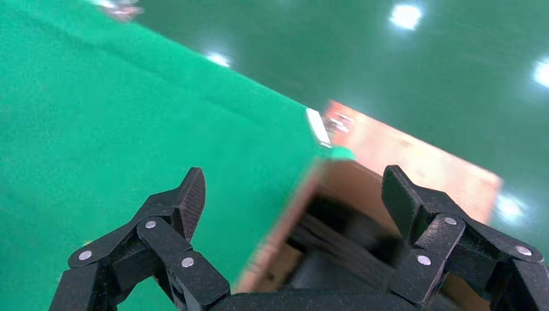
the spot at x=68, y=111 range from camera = 53.3 centimetres
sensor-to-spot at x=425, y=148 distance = 46.9 centimetres
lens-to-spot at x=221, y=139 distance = 49.8 centimetres
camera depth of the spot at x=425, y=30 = 51.6 centimetres
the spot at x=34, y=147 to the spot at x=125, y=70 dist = 21.9 centimetres
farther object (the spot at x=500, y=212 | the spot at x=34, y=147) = the spot at x=34, y=147
